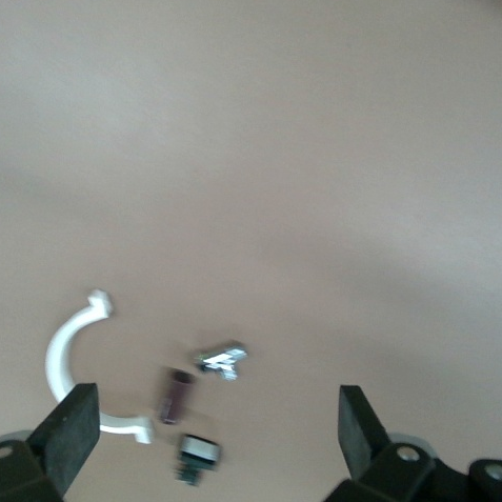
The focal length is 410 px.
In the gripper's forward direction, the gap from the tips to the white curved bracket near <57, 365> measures 32.7 cm.
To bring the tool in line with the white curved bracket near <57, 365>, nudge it left.
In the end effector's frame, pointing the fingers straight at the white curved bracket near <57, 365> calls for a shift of 22.0 cm to the left and 10.4 cm down.
